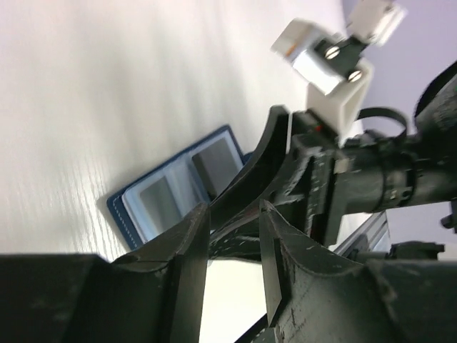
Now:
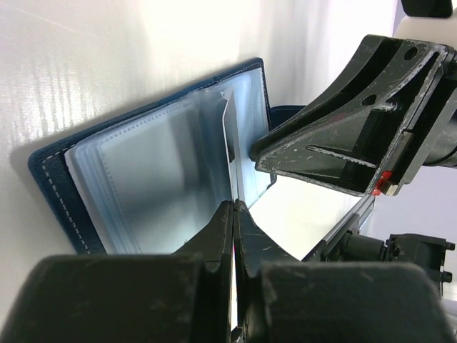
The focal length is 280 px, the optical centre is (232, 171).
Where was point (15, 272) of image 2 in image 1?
hidden
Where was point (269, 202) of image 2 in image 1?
hidden
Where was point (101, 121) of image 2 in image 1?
[138, 178]
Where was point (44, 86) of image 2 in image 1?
[110, 164]
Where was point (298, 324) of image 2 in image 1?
on the gripper
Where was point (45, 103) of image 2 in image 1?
[111, 173]
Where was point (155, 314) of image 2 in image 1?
on the gripper
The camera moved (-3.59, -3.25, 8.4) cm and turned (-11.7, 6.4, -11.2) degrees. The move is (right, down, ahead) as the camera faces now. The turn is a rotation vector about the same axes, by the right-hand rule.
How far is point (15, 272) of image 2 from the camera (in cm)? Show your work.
Match in image 1: hidden, so can't triangulate
Estimated depth ≈ 9.9 cm
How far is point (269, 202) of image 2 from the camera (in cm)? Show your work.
Match in image 1: hidden, so can't triangulate
Estimated depth ≈ 25.2 cm
